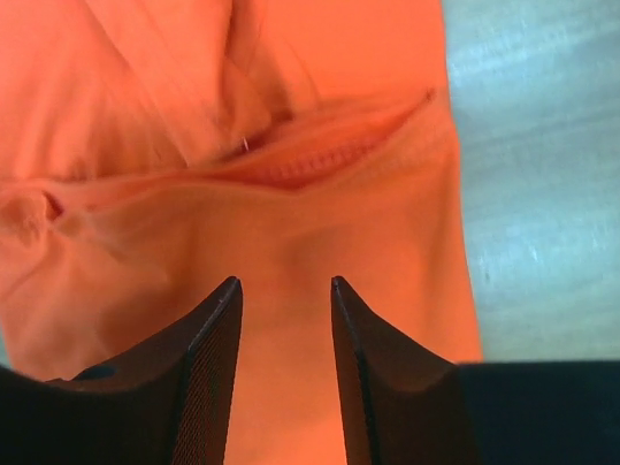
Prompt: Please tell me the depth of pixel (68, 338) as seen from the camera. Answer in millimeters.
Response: Around 206 mm.

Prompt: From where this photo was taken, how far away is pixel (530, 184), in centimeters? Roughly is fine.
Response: Around 18 cm.

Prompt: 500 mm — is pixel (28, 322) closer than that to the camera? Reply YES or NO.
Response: YES.

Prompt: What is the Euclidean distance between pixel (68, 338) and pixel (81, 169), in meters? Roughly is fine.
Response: Around 0.08 m.

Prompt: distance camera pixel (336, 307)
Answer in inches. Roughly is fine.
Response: Around 5 in.

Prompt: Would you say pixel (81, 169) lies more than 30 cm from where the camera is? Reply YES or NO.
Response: NO.

